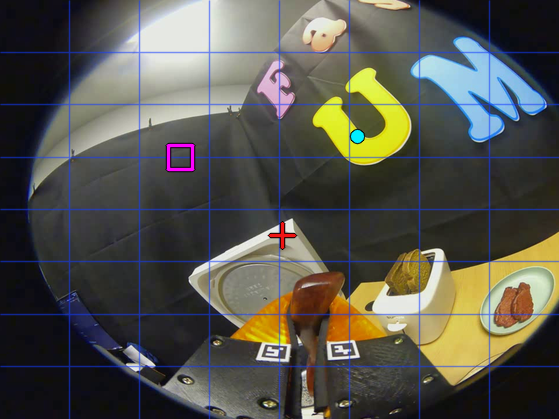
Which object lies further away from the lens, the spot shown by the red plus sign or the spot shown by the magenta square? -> the spot shown by the magenta square
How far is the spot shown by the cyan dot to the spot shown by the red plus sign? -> 47.1 centimeters
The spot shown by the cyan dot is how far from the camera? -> 50.1 centimeters
